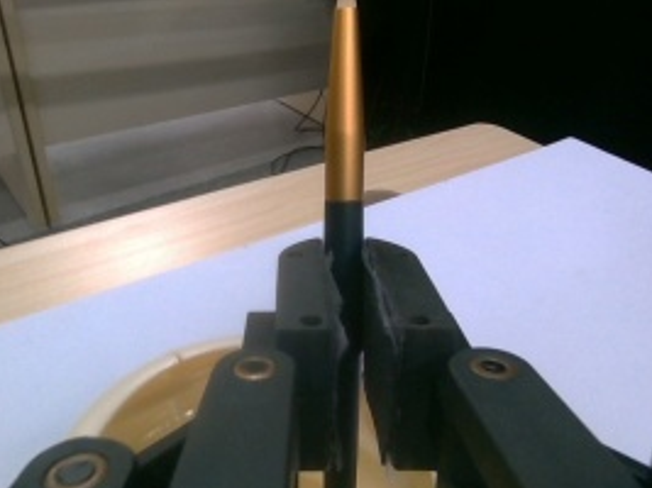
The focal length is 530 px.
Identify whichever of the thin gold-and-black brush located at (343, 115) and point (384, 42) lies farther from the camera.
point (384, 42)
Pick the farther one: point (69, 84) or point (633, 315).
point (69, 84)
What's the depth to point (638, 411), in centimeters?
27.3 cm
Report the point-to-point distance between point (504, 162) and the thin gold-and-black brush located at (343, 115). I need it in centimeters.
44.4 cm
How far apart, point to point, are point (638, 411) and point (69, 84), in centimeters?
134.8 cm
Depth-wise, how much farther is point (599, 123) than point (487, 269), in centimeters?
71.5 cm
